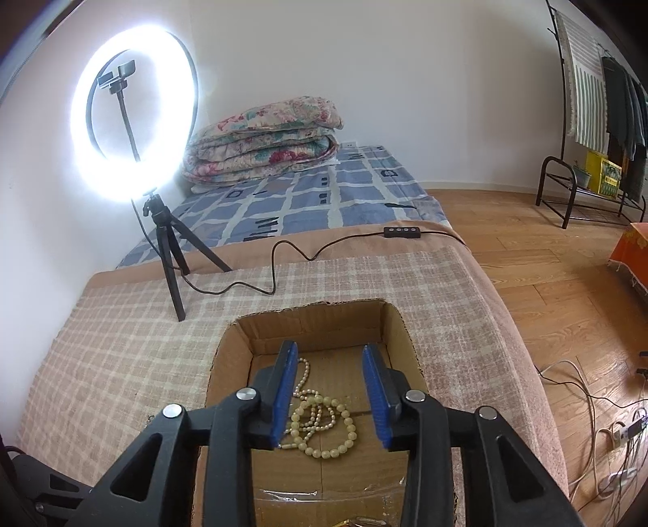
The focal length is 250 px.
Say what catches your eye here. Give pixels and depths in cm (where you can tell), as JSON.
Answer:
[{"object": "cream bead bracelet", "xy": [335, 442]}, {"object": "cardboard box", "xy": [227, 352], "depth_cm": 22.6}, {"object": "tripod", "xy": [161, 226], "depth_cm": 32.9}]

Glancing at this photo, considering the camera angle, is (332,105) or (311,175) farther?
(332,105)

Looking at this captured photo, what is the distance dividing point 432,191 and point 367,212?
1.10 metres

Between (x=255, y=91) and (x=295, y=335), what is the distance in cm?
148.2

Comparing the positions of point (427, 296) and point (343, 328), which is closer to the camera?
point (343, 328)

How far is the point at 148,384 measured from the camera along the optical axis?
0.26 m

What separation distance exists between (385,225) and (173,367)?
45.0 cm

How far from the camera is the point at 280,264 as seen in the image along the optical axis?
0.43 metres

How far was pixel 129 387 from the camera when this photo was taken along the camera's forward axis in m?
0.26

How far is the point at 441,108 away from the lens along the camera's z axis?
1110 millimetres

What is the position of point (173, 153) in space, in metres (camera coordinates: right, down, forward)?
(-0.194, -0.164, 0.242)

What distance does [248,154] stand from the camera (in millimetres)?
940

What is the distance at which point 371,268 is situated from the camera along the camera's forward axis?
0.38 m

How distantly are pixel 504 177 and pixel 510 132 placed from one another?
0.34 meters

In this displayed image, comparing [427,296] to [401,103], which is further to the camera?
[401,103]

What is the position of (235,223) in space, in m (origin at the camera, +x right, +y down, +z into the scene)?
(-0.251, -0.162, 0.649)

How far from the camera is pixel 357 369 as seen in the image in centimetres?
24.7

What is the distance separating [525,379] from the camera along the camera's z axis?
19.3 cm
